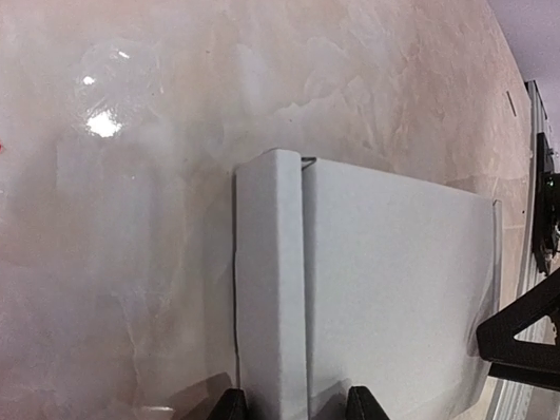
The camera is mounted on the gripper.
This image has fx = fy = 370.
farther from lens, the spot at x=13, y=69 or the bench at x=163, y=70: bench at x=163, y=70
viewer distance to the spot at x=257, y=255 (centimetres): 8.9
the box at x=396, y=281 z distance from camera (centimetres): 10.6
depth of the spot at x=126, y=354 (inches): 3.3
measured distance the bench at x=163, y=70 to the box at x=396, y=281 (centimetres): 9.1
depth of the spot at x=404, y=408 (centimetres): 11.7
